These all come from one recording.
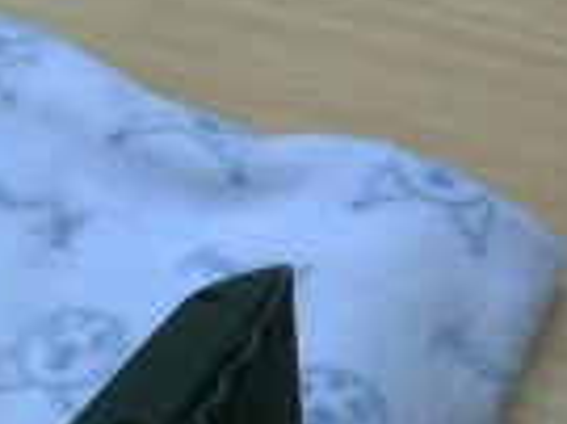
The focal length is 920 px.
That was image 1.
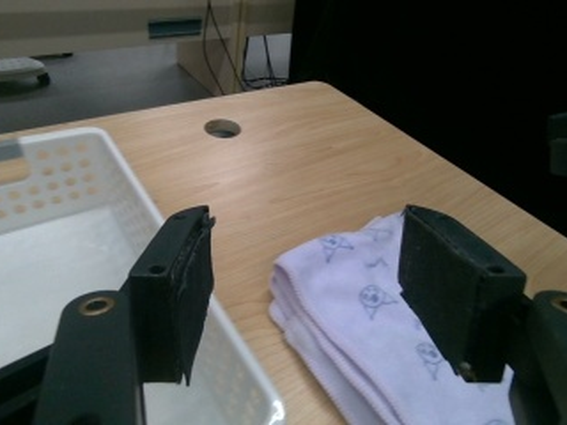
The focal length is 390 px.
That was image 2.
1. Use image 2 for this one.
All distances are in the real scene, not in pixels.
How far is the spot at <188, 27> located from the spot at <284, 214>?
The actual distance between the spot at <188, 27> and the spot at <284, 214> is close to 128.8cm.
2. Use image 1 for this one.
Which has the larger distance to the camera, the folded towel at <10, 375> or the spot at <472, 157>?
Seen from the camera, of the folded towel at <10, 375> and the spot at <472, 157> the further one is the spot at <472, 157>.
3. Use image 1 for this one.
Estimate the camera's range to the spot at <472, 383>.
Seen from the camera, the spot at <472, 383> lies at a depth of 16.7cm.
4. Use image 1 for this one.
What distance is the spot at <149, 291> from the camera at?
The picture puts the spot at <149, 291> at a depth of 18.3cm.
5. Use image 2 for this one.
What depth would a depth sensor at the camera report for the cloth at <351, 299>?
The scene depth at the cloth at <351, 299> is 30.2cm.
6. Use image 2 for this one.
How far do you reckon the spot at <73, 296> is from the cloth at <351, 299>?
The Euclidean distance from the spot at <73, 296> to the cloth at <351, 299> measures 21.7cm.
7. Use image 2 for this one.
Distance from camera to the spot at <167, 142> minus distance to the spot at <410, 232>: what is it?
Subtracting the depth of the spot at <410, 232> from that of the spot at <167, 142> gives 37.5cm.
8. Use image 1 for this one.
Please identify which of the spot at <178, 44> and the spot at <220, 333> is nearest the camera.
When the spot at <178, 44> and the spot at <220, 333> are compared by distance to the camera, the closer is the spot at <220, 333>.
